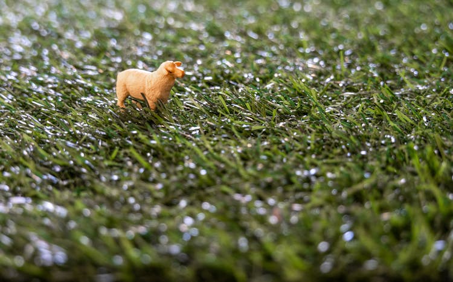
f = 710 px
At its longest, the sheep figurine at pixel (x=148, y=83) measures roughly 3.1 cm.
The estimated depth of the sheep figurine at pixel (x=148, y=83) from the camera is 31.2 cm.
